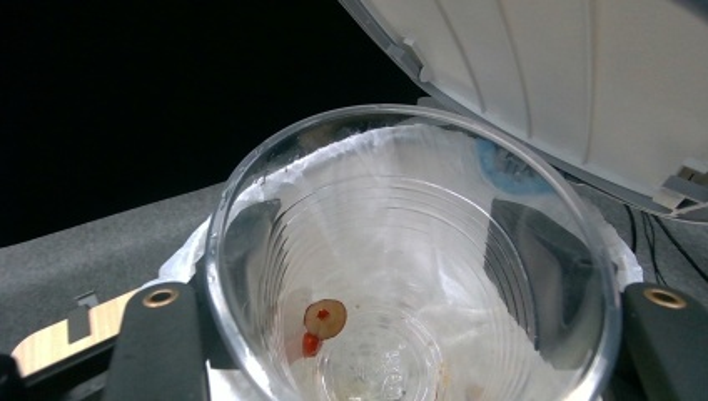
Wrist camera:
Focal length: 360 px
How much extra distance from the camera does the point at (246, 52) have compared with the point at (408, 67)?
60.9 cm.

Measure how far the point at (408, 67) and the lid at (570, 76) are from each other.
10.2 cm.

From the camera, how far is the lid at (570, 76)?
14.3 cm.

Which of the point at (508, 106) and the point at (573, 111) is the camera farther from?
The point at (508, 106).

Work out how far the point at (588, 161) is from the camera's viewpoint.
18.6 cm.

